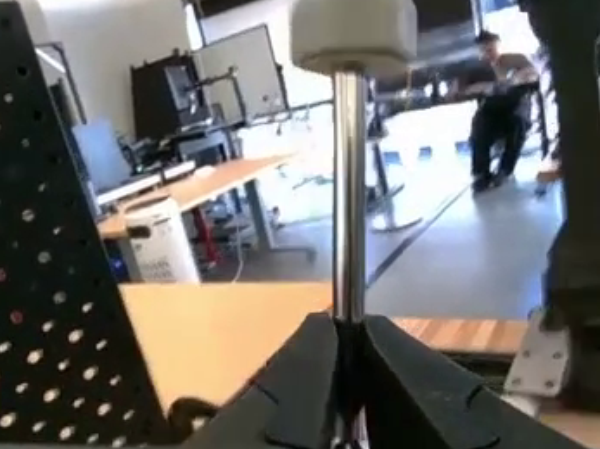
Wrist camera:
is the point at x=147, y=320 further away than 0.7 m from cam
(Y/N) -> Y
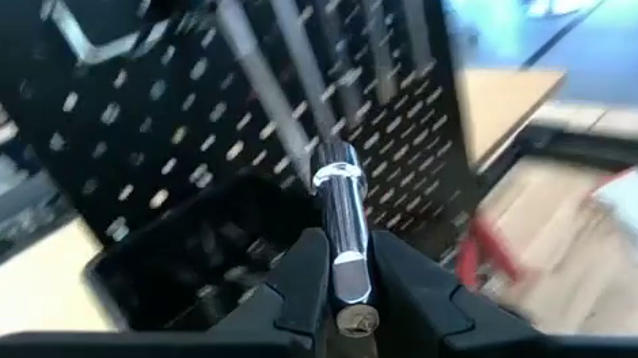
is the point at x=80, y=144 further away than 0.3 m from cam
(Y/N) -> N
